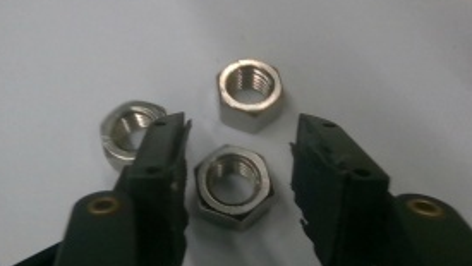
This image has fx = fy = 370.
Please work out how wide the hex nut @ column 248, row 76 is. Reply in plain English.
Just about 0.8 inches.
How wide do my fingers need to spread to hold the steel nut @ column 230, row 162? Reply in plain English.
About 0.8 inches, judging by the image.
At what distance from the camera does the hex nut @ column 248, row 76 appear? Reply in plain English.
The depth is 5.0 inches.
